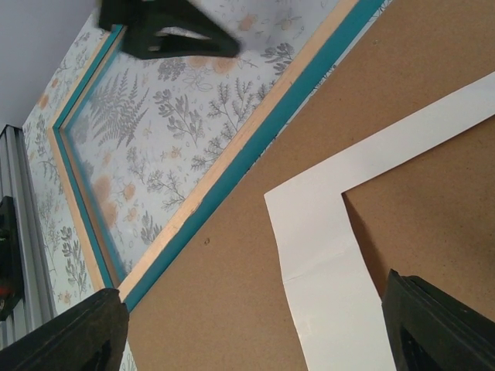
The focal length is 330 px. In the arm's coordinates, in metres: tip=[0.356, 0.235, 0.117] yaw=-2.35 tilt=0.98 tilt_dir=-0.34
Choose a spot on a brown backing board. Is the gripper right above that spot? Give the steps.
Brown backing board: at (463, 218)
Going straight down, the gripper lands at: (359, 317)
Error right in the image ≈ 0.055 m
Error up in the image ≈ 0.043 m
Image right, in the arm's axes = (cos(yaw), sin(yaw)) = (cos(-2.35), sin(-2.35)) = (-0.703, -0.711)
Image up, in the arm's axes = (-sin(yaw), cos(yaw)) = (0.711, -0.703)
Move = error right * image right + error up * image up = 0.055 * (-0.703, -0.711) + 0.043 * (0.711, -0.703) = (-0.008, -0.069) m
New position = tip + move = (0.356, 0.235) + (-0.008, -0.069) = (0.348, 0.166) m
Distance to move = sqrt((-0.008)^2 + (-0.069)^2) = 0.069 m
Lined up (within 0.02 m)? 0.069 >= 0.02, so no
